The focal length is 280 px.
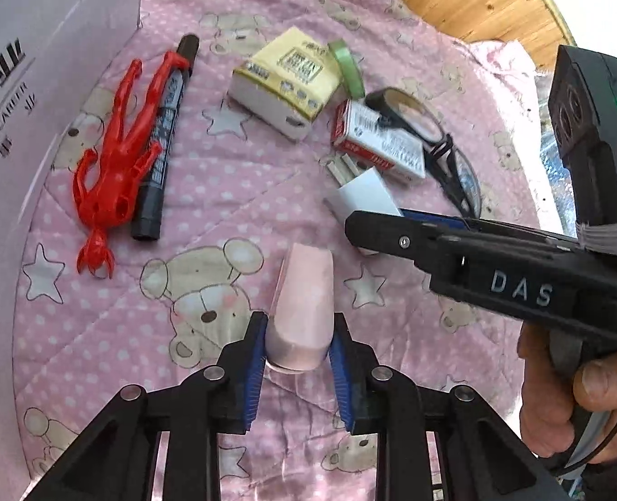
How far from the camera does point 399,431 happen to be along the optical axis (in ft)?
0.184

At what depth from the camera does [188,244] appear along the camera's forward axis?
12.3cm

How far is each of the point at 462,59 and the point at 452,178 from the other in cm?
28.5

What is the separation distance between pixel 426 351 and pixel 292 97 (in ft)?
0.604

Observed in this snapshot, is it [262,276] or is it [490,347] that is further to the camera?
[490,347]

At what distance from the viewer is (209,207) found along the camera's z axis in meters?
0.130

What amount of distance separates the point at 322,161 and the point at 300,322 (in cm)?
10.2

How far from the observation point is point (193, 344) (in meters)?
0.116

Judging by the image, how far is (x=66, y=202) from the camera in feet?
0.316

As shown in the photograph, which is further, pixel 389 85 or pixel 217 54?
pixel 389 85

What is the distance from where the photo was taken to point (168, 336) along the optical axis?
0.112 metres

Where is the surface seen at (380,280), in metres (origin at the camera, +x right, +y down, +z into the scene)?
(0.045, 0.019, 0.168)

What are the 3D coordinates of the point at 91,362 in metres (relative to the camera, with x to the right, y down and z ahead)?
(-0.099, 0.052, 0.092)

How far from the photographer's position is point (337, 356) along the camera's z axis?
96mm

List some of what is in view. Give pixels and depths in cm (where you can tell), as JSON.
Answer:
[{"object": "grey cardboard box", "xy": [3, 100]}, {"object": "green tape roll", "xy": [349, 66], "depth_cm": 15.2}, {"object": "pink eraser", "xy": [304, 308], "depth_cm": 11.1}, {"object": "pink bear-print quilt", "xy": [225, 195], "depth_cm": 13.5}, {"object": "yellow tissue pack", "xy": [284, 82], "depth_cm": 13.2}, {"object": "black marker", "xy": [165, 140], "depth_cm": 11.4}]

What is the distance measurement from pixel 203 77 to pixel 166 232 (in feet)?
0.328

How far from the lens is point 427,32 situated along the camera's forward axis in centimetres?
26.8

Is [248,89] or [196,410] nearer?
[196,410]
